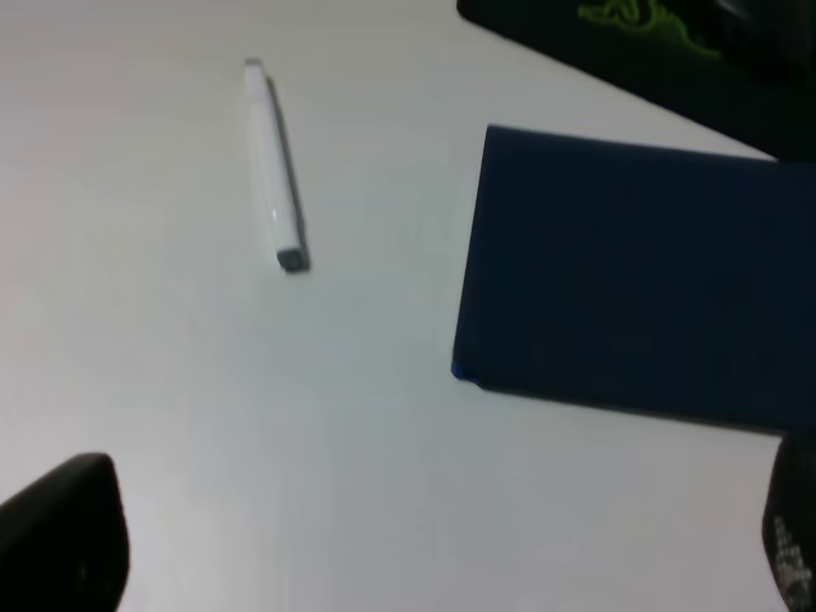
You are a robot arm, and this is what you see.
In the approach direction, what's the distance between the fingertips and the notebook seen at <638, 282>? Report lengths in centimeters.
27.0 cm.
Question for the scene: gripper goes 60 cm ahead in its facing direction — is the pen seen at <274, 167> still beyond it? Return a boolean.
False
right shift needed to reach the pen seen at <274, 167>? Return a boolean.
False
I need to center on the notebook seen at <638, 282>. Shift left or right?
Right.
